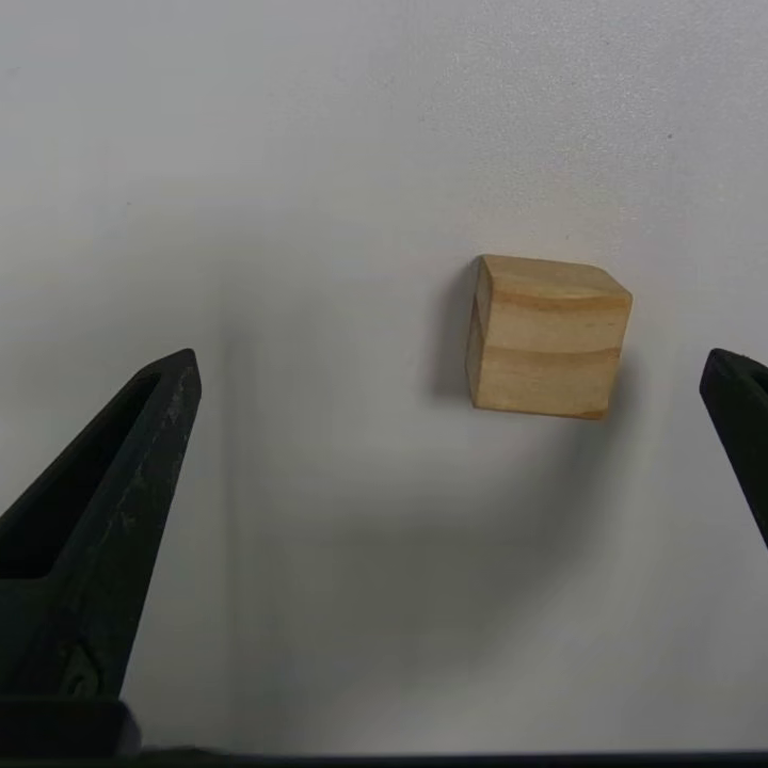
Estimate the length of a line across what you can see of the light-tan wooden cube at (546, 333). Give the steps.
Physical span ≈ 3.0 cm
Opposite edges: (539, 414), (554, 261)
Span in the image = √((554 − 539)² + (414 − 261)²) = 154 px
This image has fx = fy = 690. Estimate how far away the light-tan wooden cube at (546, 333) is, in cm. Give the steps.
Depth = focal length × physical span / span in the image = 690 × 3.0 / 154 = 13.4 cm
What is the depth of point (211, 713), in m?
0.192
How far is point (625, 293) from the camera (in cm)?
12.1
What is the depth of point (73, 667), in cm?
7.3
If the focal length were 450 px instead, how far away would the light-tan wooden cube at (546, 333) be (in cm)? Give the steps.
Depth = focal length × physical span / span in the image = 450 × 3.0 / 154 = 8.8 cm
